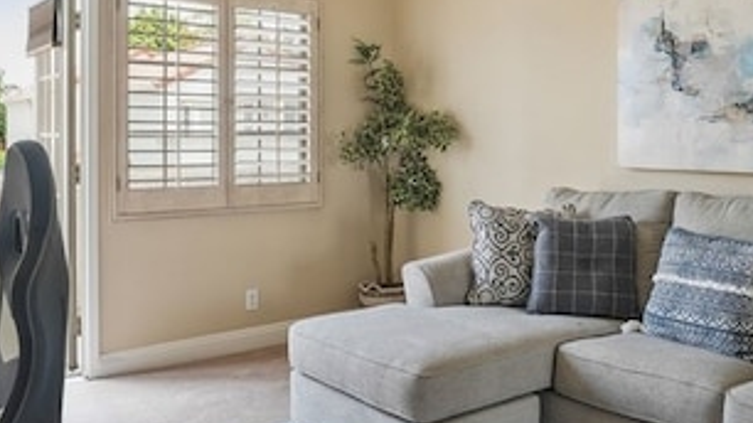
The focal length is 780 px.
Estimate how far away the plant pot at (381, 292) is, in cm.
448.2
